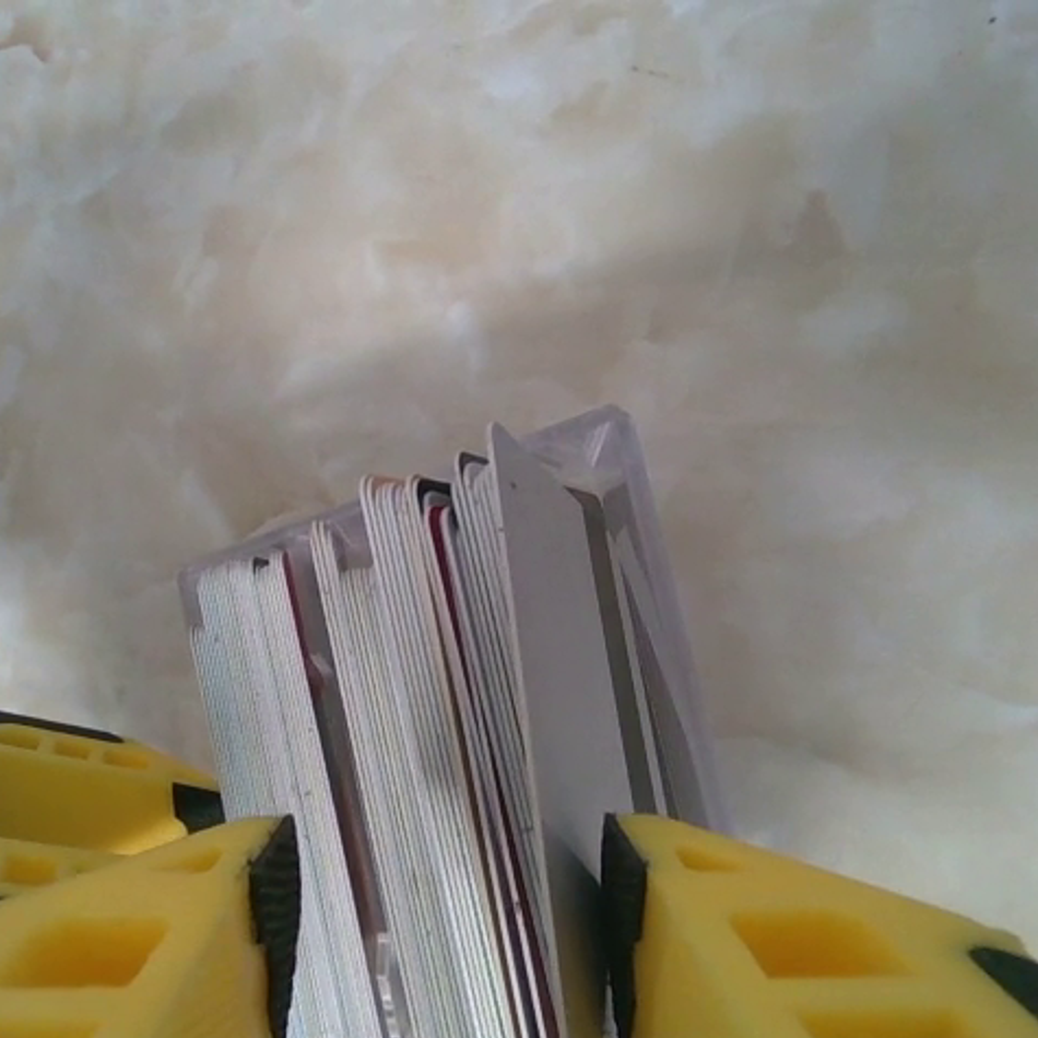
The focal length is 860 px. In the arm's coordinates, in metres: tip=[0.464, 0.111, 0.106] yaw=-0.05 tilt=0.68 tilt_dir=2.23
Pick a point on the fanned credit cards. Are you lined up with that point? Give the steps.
Fanned credit cards: at (403, 700)
Going straight down, the gripper lands at: (499, 827)
Error right in the image ≈ -0.018 m
Error up in the image ≈ 0.014 m
Image right, in the arm's axes = (cos(yaw), sin(yaw)) = (cos(-0.05), sin(-0.05)) = (0.999, -0.050)
Image up, in the arm's axes = (-sin(yaw), cos(yaw)) = (0.050, 0.999)
Move = error right * image right + error up * image up = -0.018 * (0.999, -0.050) + 0.014 * (0.050, 0.999) = (-0.017, 0.015) m
New position = tip + move = (0.464, 0.111) + (-0.017, 0.015) = (0.447, 0.126) m
Length of the move = sqrt((-0.017)^2 + 0.015^2) = 0.023 m
Lined up (within 0.02 m)? 0.023 >= 0.02, so no
